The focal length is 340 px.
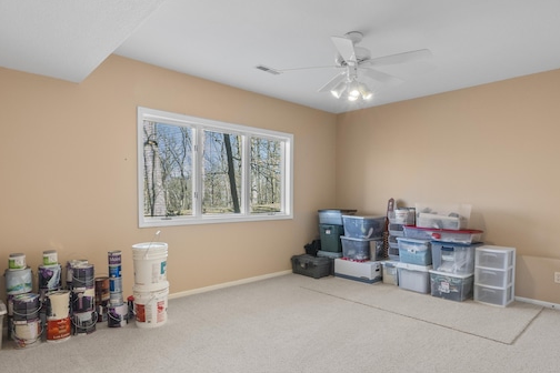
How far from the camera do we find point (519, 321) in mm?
3194

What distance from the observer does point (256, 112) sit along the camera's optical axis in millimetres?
4897

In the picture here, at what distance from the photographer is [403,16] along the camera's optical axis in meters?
2.72

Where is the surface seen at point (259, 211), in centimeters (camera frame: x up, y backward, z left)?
(-38, -506, 30)

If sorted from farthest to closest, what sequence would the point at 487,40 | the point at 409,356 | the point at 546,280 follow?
the point at 546,280 > the point at 487,40 > the point at 409,356

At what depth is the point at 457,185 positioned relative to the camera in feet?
14.8

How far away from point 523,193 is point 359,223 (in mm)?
2049

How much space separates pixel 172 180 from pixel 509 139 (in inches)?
163

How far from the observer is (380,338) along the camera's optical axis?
284 centimetres

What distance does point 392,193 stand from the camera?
5.22m

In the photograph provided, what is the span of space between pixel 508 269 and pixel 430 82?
242 cm

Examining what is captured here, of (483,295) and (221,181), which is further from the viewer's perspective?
(221,181)

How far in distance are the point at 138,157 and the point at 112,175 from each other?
0.34 meters

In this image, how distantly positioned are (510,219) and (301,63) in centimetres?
313

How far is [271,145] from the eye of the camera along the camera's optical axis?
525 cm

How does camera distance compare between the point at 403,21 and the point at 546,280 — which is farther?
the point at 546,280

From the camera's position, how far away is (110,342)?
112 inches

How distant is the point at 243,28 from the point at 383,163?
323 centimetres

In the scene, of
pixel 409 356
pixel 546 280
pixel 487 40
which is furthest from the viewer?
pixel 546 280

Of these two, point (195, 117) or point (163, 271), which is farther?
point (195, 117)

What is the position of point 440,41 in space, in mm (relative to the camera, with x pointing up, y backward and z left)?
(1337, -3152, -1490)

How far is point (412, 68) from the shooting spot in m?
3.82

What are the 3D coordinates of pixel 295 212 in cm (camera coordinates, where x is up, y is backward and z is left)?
(-42, -537, -24)
